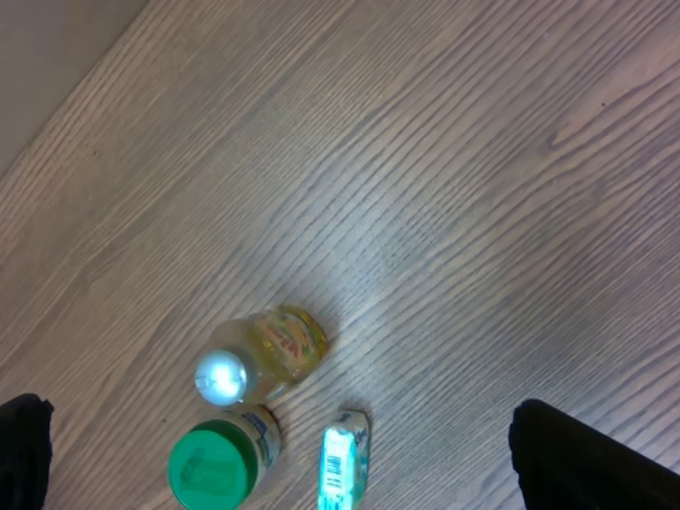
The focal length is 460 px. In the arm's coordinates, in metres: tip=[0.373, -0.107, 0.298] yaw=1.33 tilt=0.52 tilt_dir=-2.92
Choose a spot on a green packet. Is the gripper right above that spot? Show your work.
Green packet: pixel (344, 446)
Where the gripper would land: (384, 306)
Gap right in the image ≈ -0.026 m
Gap up in the image ≈ -0.102 m
Image right, in the arm's axes = (cos(yaw), sin(yaw)) = (cos(1.33), sin(1.33)) = (0.238, 0.971)
Image up, in the arm's axes = (-sin(yaw), cos(yaw)) = (-0.971, 0.238)
Move = gap right × image right + gap up × image up = -0.026 × (0.238, 0.971) + (-0.102) × (-0.971, 0.238) = (0.093, -0.050) m
Goal = tip + move = (0.373, -0.107) + (0.093, -0.050) = (0.466, -0.157) m
Length of the move = √(0.093² + (-0.050)²) = 0.106 m
Lined up (within 0.02 m)? 0.106 ≥ 0.02, so no
